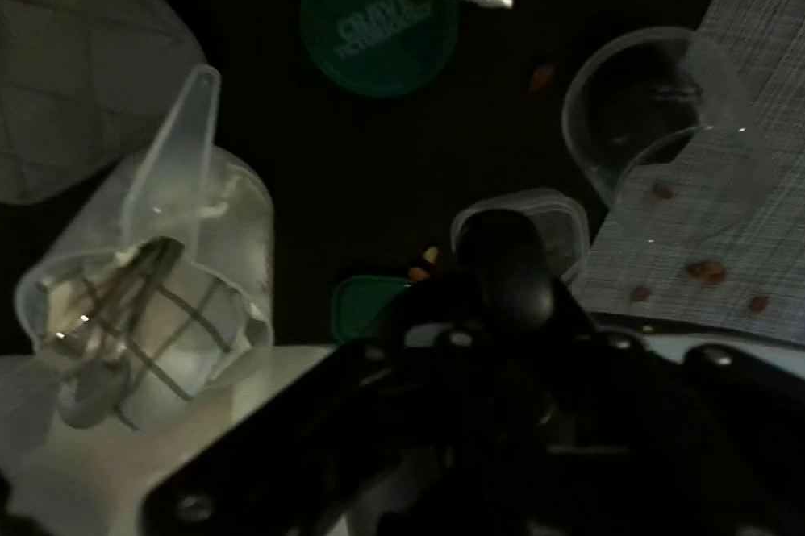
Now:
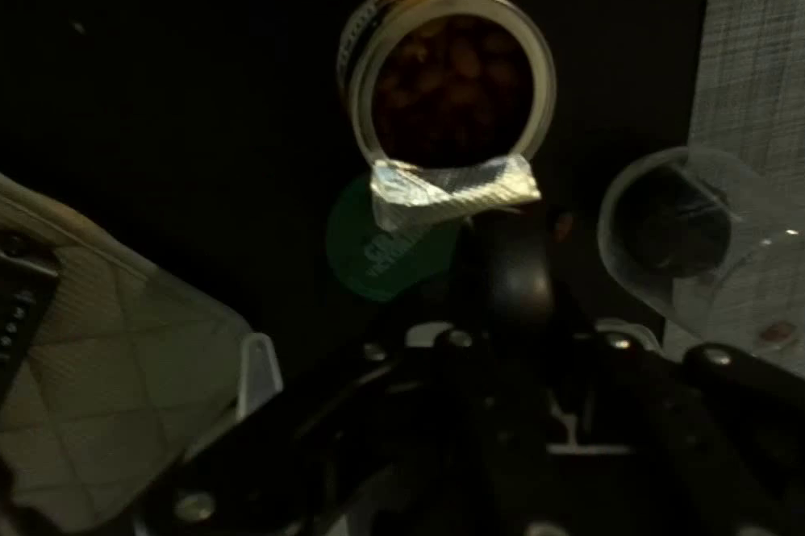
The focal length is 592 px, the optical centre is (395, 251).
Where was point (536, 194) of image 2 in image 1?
[508, 2]
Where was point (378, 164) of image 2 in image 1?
out of view
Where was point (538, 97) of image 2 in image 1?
out of view
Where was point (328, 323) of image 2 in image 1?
[283, 88]
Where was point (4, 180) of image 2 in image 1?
out of view
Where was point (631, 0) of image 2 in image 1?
out of view
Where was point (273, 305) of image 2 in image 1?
[234, 47]
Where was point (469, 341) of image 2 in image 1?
on the gripper
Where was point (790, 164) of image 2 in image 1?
[785, 100]
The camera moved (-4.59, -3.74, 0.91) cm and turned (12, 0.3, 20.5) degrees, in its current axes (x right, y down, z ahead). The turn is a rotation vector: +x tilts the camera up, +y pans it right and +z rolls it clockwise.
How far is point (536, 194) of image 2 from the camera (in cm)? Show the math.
Match in image 1: (508, 2)
Lens distortion: small
With the camera's turn undone = (508, 2) rotated by (-12, -0.3, -20.5) degrees = (430, 115)
Disparity in x = 430 - 536 = -106 px
Pixels from centre = 430 - 395 = 35 px
Depth = (focal length * move right - pixels from centre * move ahead) / disparity = (592 * (-4.59) - 35 * 0.91) / (-106) = (-2717.28 - 31.85) / (-106) = -2749.13 / (-106) = 25.9 cm
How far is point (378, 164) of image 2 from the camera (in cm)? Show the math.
Match in image 1: out of view, so can't triangulate
Depth ~ 23.8 cm
